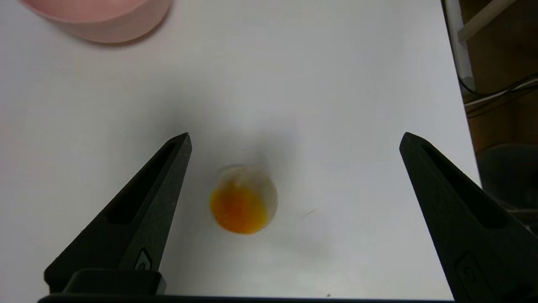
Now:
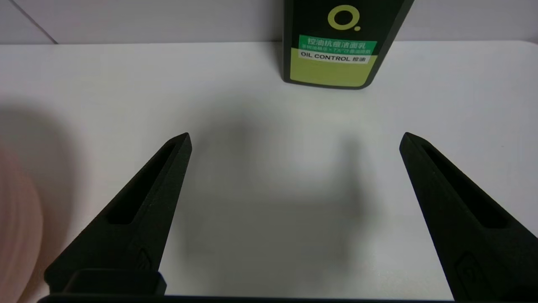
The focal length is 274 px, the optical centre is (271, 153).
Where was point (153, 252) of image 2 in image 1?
on the gripper
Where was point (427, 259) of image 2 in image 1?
[349, 12]
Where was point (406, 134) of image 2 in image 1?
on the gripper
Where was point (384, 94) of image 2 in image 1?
out of view
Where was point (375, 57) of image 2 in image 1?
out of view
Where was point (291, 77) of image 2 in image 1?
out of view
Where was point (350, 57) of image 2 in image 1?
out of view
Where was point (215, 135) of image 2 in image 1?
out of view
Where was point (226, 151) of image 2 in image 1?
out of view
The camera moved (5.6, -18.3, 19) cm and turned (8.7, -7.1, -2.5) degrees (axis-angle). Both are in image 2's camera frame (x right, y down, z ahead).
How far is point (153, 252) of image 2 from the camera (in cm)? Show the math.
Same point in image 1: it moves with the camera, so can't triangulate
Depth by eye ~ 8.1 cm
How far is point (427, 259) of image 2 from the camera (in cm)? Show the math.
Same point in image 1: (349, 12)
Lens distortion: small
Corrected for the turn = (349, 12) rotated by (-8.7, 7.1, 2.5) degrees = (386, 60)
Parallax in y = 60 - 259 = -199 px
Pixels from centre = 60 - 153 = -93 px
Depth = (focal length * move down - pixels from centre * move ahead) / parallax = (274 * (-18.3) - (-93) * 19) / (-199) = (-5014.2 - (-1767)) / (-199) = -3247.2 / (-199) = 16.3 cm
